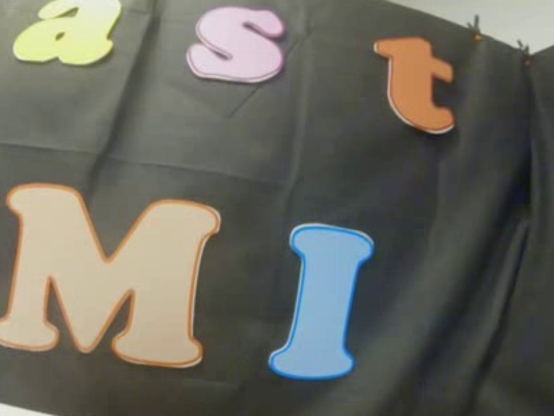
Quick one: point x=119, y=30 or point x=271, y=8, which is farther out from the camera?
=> Point x=271, y=8
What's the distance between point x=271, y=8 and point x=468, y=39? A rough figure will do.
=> 22 in
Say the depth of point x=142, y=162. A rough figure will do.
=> 30 in
